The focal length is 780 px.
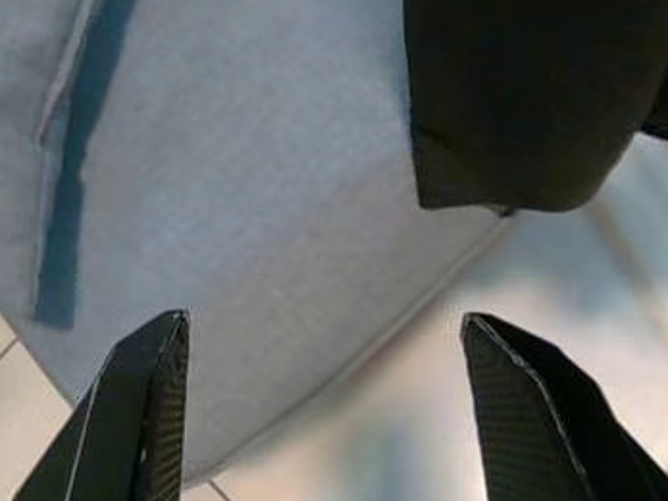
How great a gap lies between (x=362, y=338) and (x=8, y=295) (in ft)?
0.608

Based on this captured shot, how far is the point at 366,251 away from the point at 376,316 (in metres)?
0.043

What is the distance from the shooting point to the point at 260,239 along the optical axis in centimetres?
38.5

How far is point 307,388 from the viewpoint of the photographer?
0.414m

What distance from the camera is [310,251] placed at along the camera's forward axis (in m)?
0.386

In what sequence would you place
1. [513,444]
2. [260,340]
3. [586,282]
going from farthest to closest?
[586,282] > [260,340] > [513,444]

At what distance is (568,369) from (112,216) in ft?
1.063

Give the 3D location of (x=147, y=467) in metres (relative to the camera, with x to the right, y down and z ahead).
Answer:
(-0.019, 0.022, 0.079)

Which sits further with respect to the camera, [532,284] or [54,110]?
[532,284]

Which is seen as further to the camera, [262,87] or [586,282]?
[586,282]

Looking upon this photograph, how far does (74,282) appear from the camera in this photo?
383 millimetres

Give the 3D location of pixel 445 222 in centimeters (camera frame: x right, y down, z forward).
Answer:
(5.6, -1.4, 40.3)

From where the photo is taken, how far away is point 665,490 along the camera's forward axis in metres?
0.082

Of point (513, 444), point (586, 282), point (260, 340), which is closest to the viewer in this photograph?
point (513, 444)

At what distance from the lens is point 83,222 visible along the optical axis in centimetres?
38.9

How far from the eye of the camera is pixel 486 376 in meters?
0.108

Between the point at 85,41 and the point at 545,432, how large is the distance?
0.380 meters

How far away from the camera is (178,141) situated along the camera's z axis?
0.394m

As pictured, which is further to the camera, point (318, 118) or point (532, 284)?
point (532, 284)

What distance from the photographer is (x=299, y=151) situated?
391 millimetres

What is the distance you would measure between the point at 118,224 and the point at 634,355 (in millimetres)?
478

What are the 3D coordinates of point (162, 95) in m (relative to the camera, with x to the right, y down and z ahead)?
(-0.090, -0.081, 0.401)

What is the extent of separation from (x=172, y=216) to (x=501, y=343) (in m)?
0.303
